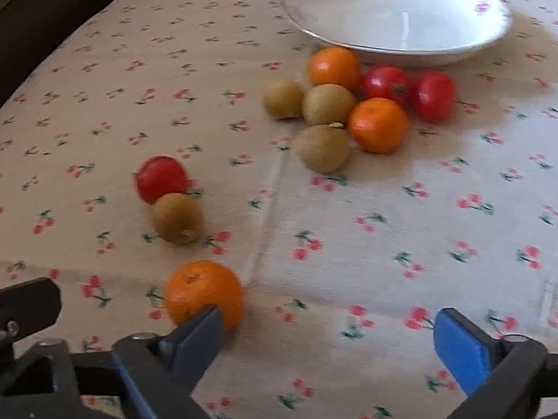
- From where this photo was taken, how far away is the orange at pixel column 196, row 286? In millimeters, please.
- 166 mm.
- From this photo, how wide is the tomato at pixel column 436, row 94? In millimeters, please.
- 25 mm.
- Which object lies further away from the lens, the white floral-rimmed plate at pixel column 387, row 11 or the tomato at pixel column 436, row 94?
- The white floral-rimmed plate.
